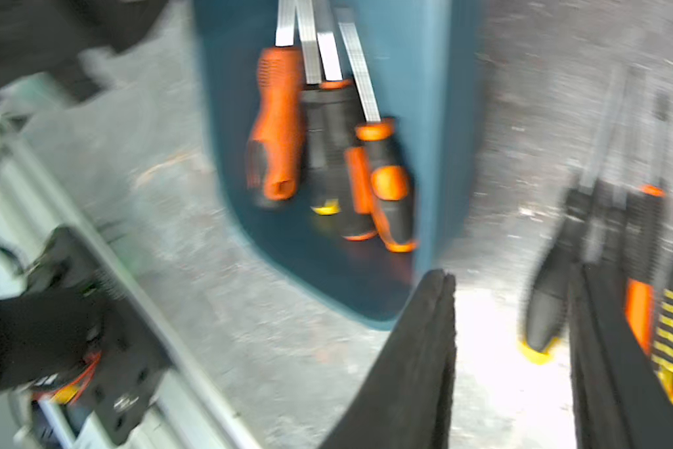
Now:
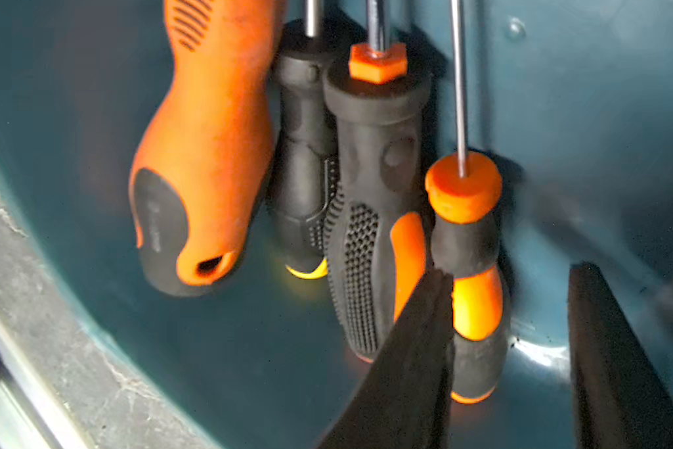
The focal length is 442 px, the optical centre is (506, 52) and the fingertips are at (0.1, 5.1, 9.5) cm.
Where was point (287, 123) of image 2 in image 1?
[307, 119]
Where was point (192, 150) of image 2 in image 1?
[271, 128]
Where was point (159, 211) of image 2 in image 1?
[258, 159]
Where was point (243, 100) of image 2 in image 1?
[288, 105]
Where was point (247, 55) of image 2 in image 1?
[288, 86]
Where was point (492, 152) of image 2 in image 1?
[389, 111]
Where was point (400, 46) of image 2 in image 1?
[347, 77]
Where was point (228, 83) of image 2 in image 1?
[282, 98]
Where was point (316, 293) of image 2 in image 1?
[329, 225]
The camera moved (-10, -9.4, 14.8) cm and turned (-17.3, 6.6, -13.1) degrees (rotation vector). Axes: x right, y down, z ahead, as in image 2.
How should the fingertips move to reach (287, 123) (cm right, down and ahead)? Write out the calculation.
In image 1: (307, 119)
Lens distortion: small
Without the rotation = (307, 119) rotated by (17.3, -6.6, 13.1) degrees = (243, -72)
Parallax in y = -72 - 123 = -195 px
Pixels from centre = -72 - 52 = -124 px
Depth = (focal length * move down - pixels from centre * move ahead) / parallax = (442 * (-9.4) - (-124) * 14.8) / (-195) = (-4154.8 - (-1835.2)) / (-195) = -2319.6 / (-195) = 11.9 cm
Right of the camera = (x - centre x) * depth / focal length = (287 - 506) * 11.9 / 442 = -5.9 cm
Down from the camera = (y - centre y) * depth / focal length = (123 - 52) * 11.9 / 442 = 1.9 cm
From the fingertips = (right, down, depth) - fingertips = (-5.9, 1.9, 11.9) - (0.1, 5.1, 9.5) = (-6.0, -3.2, 2.4) cm
If I closed now, would that point be between the fingertips? no
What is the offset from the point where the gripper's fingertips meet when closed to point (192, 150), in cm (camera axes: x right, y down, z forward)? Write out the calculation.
In image 1: (271, 128)
Lens distortion: small
Without the rotation = (271, 128) rotated by (17.3, -6.6, 13.1) degrees = (201, -71)
Parallax in y = -71 - 150 = -221 px
Pixels from centre = -71 - 52 = -123 px
Depth = (focal length * move down - pixels from centre * move ahead) / parallax = (442 * (-9.4) - (-123) * 14.8) / (-221) = (-4154.8 - (-1820.4)) / (-221) = -2334.4 / (-221) = 10.6 cm
Right of the camera = (x - centre x) * depth / focal length = (192 - 506) * 10.6 / 442 = -7.5 cm
Down from the camera = (y - centre y) * depth / focal length = (150 - 52) * 10.6 / 442 = 2.4 cm
From the fingertips = (right, down, depth) - fingertips = (-7.5, 2.4, 10.6) - (0.1, 5.1, 9.5) = (-7.6, -2.7, 1.1) cm
If I closed now, would that point be between the fingertips? no
